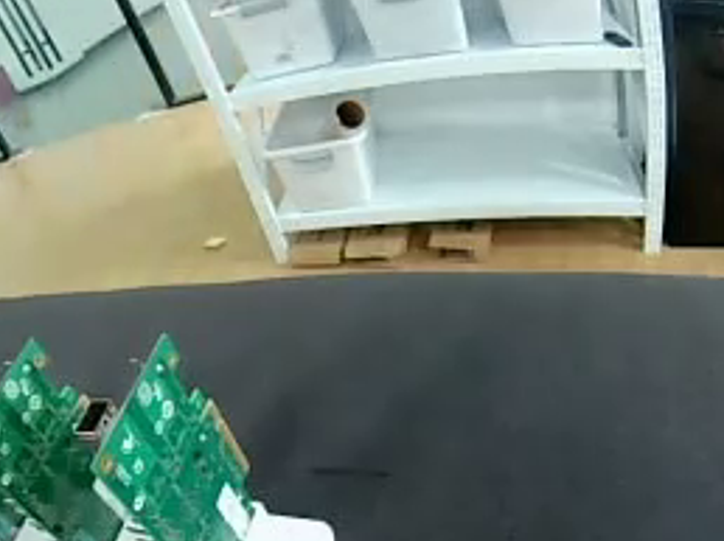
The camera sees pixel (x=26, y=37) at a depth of 314.0 centimeters.
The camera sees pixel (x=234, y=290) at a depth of 49.2 centimeters.
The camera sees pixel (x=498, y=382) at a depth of 35.4 centimeters.
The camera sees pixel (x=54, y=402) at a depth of 24.2 centimeters.
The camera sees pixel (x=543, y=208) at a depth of 154.2 centimeters.
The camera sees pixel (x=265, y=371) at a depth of 40.7 centimeters.
